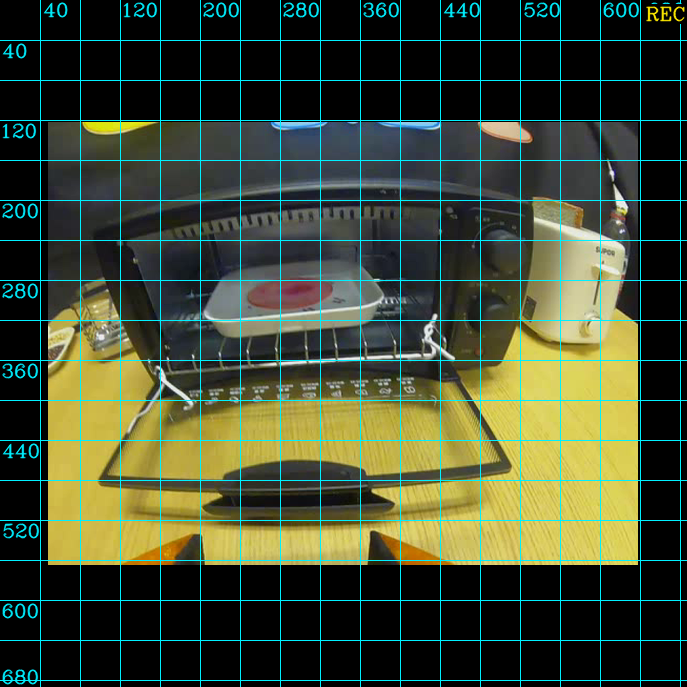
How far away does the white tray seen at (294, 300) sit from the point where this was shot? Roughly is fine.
11 in.
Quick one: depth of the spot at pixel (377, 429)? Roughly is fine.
10 in.
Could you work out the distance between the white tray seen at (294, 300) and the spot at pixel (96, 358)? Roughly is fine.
12 in.
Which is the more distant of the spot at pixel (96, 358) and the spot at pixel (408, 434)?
The spot at pixel (96, 358).
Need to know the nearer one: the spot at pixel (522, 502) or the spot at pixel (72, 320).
The spot at pixel (522, 502).
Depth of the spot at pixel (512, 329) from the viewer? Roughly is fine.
11 in.
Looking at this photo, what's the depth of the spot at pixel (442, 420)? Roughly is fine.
10 in.
